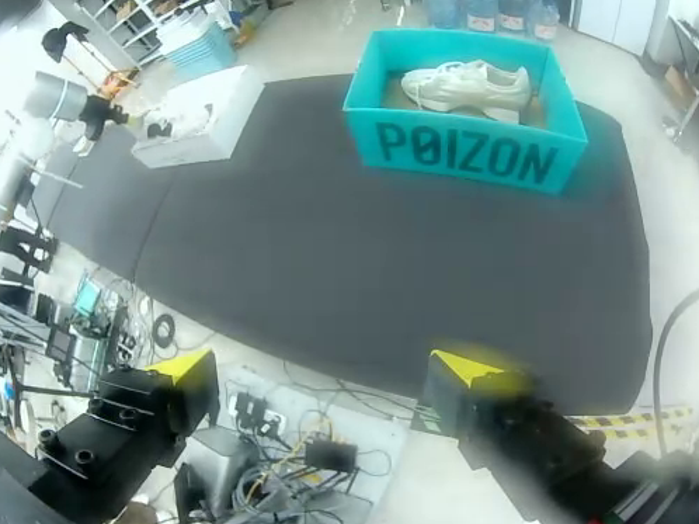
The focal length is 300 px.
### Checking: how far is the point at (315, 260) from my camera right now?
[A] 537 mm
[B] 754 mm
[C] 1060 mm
[A] 537 mm

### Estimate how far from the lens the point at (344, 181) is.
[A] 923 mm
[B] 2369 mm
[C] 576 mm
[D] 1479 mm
[C] 576 mm

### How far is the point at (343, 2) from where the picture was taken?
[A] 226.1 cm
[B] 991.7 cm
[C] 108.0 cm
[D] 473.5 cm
[A] 226.1 cm

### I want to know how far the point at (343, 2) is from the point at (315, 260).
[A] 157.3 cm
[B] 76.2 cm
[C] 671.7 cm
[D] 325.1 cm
[D] 325.1 cm

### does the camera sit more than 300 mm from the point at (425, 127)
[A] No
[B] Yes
[B] Yes

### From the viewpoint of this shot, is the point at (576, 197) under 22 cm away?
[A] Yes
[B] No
[B] No

